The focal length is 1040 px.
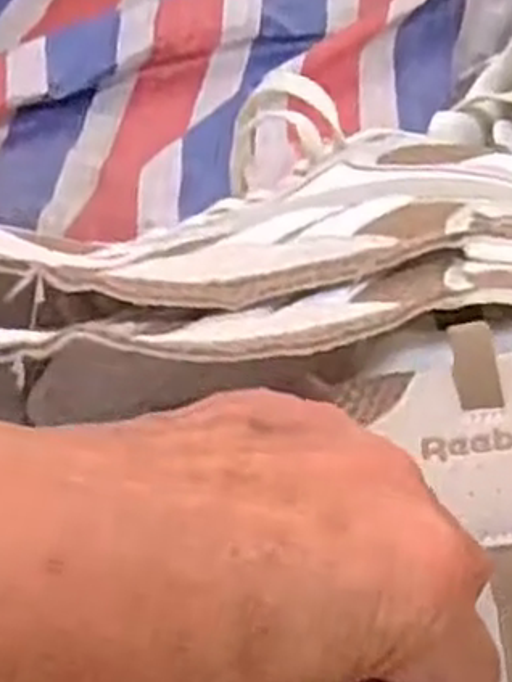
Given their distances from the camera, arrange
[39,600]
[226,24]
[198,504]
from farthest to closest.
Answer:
[226,24], [198,504], [39,600]

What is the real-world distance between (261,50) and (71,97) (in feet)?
0.72

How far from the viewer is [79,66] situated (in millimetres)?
1175

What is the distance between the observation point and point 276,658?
0.540 ft

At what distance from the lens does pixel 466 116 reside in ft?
1.34

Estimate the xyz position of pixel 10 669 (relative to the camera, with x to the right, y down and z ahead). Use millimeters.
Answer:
(-33, 45, 146)

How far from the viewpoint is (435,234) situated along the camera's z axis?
292 millimetres

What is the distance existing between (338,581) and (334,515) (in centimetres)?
1.2

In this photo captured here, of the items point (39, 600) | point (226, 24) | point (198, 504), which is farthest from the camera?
point (226, 24)

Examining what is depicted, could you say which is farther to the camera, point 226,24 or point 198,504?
point 226,24

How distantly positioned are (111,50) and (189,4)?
0.336 ft

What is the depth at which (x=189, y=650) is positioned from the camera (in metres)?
0.16

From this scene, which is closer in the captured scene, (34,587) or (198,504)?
(34,587)

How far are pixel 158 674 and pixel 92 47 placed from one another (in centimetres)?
110.5

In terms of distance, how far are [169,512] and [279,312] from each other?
123mm

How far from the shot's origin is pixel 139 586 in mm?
156

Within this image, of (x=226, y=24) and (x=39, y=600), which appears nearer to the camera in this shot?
(x=39, y=600)

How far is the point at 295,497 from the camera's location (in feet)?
0.58

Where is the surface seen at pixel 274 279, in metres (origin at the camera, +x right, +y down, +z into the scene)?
(0.005, -0.017, 0.285)

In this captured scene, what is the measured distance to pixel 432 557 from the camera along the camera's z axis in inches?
6.96

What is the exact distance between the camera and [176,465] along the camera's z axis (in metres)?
0.17

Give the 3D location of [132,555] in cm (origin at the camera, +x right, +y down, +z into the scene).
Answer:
(-1.8, 3.2, 15.7)

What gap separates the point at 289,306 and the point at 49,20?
1101mm
